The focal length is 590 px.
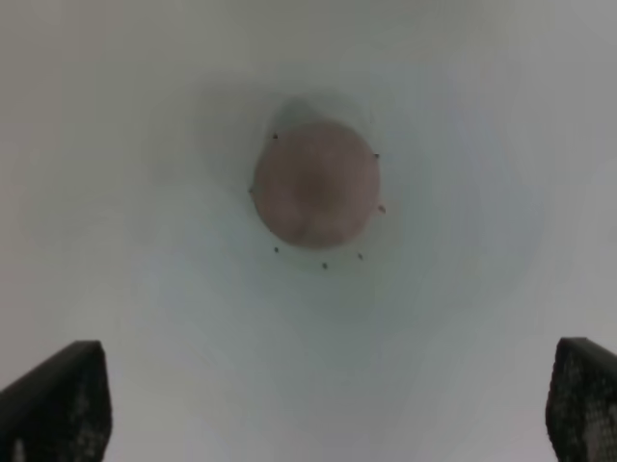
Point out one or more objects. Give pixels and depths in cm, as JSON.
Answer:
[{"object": "peach", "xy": [316, 183], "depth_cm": 30.4}]

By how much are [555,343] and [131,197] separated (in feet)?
0.864

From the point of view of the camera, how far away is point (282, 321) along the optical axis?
0.342 m

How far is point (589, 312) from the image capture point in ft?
1.115

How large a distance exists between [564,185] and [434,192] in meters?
0.078

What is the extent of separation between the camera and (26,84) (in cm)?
37.8

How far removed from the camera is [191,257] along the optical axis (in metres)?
0.351

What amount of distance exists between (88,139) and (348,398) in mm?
224

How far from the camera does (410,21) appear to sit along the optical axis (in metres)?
0.384

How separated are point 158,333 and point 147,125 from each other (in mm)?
130

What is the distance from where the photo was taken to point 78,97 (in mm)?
375

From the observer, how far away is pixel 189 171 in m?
0.363

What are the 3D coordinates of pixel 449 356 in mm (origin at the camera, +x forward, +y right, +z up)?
(336, 79, -71)

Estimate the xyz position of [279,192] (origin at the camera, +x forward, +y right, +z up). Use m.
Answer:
(0.310, -0.017, 0.021)

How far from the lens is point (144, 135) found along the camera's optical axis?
14.51 inches
